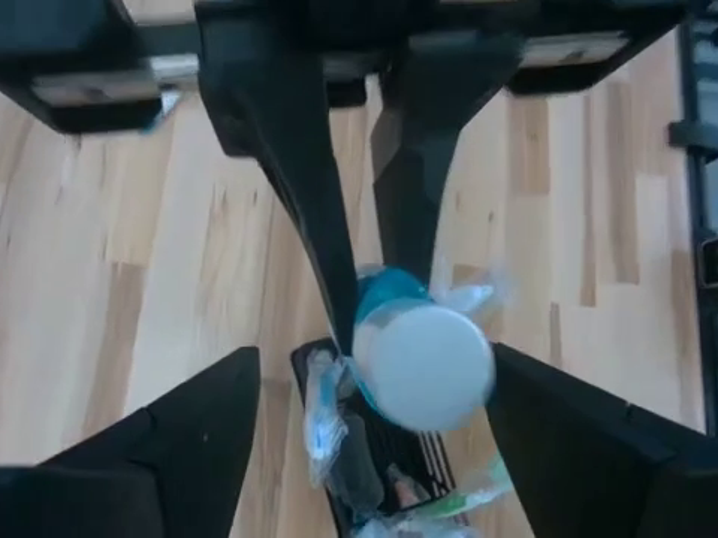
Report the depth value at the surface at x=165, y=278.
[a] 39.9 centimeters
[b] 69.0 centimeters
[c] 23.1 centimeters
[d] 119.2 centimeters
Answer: a
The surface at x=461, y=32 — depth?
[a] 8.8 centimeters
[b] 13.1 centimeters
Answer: b
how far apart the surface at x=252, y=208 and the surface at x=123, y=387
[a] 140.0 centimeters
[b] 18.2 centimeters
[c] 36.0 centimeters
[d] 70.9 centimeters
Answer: b
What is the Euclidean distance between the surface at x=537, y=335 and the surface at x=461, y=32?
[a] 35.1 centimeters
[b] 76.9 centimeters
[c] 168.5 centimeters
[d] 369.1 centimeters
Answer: a
